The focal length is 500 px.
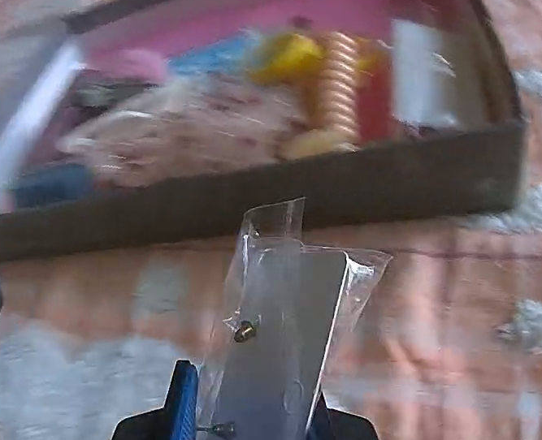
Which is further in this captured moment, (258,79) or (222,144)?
(258,79)

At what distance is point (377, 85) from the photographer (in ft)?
0.678

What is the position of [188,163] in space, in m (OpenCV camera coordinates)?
(-0.032, -0.022, 0.191)

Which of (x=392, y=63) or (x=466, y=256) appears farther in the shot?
(x=392, y=63)

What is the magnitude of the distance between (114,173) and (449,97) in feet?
0.466

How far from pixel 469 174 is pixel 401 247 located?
3.7cm

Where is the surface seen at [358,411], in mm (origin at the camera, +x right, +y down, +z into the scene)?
(29, 60, 149)

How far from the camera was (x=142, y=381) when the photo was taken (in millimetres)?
183

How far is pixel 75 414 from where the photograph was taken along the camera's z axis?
18.2 cm

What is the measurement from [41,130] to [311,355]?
303mm

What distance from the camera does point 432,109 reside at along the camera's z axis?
7.48 inches

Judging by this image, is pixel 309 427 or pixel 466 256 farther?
pixel 466 256

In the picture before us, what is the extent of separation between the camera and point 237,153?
174 millimetres

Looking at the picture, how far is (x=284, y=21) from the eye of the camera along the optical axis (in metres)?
0.307

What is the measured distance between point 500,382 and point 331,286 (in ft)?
0.248

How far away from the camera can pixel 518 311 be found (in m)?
0.148

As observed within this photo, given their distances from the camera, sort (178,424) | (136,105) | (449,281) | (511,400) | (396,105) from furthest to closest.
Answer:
1. (136,105)
2. (396,105)
3. (449,281)
4. (511,400)
5. (178,424)

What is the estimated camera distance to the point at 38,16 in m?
0.528

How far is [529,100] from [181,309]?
177mm

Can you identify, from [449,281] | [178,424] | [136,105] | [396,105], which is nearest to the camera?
[178,424]

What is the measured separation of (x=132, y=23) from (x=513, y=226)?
1.064 ft

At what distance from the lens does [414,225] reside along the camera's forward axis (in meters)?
0.181

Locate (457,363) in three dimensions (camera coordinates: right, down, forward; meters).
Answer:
(0.060, 0.045, 0.147)
